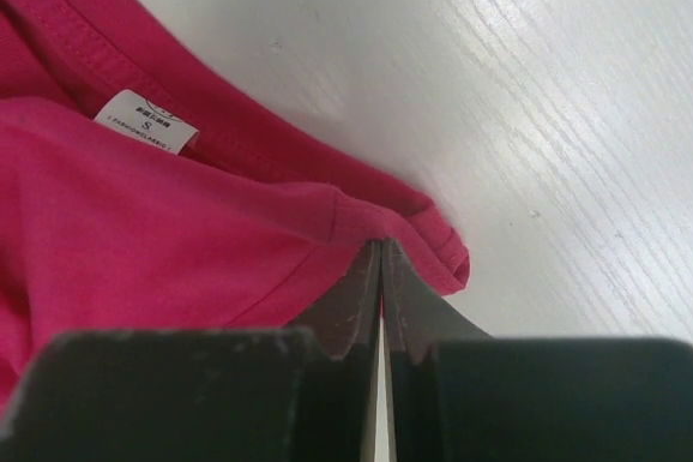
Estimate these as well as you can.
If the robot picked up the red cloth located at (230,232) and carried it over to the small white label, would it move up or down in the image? up
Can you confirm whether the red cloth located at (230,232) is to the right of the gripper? no
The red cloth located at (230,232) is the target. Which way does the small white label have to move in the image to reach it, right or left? right
